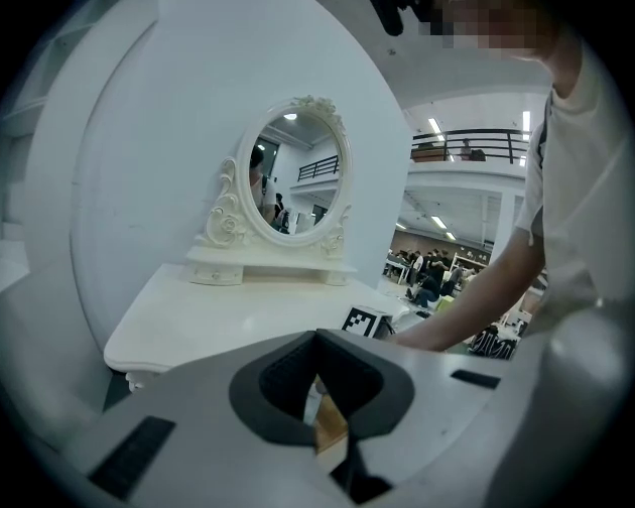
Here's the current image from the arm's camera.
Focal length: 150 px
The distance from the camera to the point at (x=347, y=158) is 688 mm.
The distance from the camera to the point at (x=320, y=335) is 97 mm.
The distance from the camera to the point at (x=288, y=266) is 563 mm.
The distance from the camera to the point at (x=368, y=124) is 711 mm.
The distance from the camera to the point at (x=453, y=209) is 3110 mm.
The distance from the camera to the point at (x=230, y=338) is 261 mm.
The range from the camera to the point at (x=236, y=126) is 431 mm.
